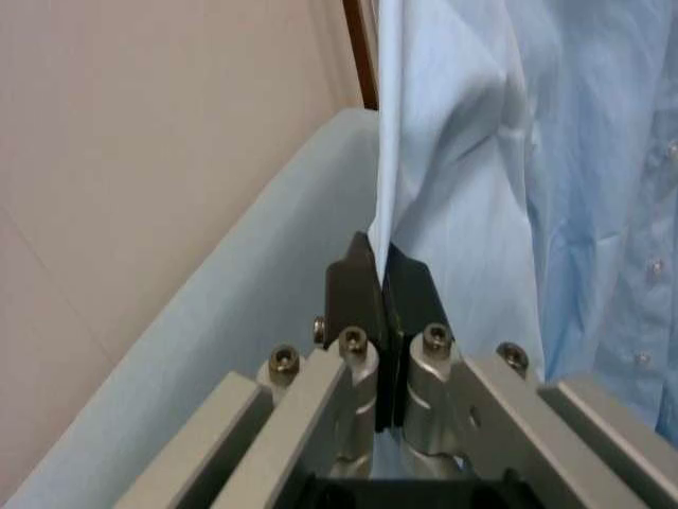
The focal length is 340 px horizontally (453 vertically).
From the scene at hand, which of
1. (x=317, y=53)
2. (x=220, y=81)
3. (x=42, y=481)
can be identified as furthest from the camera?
(x=317, y=53)

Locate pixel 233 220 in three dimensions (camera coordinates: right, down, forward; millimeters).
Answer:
(-198, -53, 664)

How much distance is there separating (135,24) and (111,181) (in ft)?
0.613

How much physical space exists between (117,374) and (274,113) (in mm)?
504

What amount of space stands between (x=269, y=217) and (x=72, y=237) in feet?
0.935

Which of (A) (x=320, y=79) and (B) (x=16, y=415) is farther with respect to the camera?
(A) (x=320, y=79)

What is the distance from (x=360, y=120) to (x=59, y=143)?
0.588 m

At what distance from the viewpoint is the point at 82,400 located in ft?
1.466

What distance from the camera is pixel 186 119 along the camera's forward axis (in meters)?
0.584

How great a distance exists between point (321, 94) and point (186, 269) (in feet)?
1.728

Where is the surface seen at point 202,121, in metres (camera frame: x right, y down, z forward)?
(-0.237, -0.181, 0.610)

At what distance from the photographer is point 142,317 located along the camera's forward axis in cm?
51.6

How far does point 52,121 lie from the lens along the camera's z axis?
42.1 centimetres

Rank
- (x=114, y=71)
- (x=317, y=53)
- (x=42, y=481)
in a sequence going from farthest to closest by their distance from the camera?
1. (x=317, y=53)
2. (x=114, y=71)
3. (x=42, y=481)

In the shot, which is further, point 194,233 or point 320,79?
point 320,79

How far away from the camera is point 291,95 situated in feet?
2.678

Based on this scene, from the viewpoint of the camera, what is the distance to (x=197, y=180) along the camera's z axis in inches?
23.60

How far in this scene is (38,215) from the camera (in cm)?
40.8

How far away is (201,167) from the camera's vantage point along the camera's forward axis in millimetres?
606

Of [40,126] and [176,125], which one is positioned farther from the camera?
[176,125]

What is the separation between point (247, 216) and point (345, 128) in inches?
12.26

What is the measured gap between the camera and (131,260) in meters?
0.502

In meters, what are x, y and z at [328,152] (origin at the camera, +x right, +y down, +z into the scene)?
(-0.014, -0.170, 0.746)
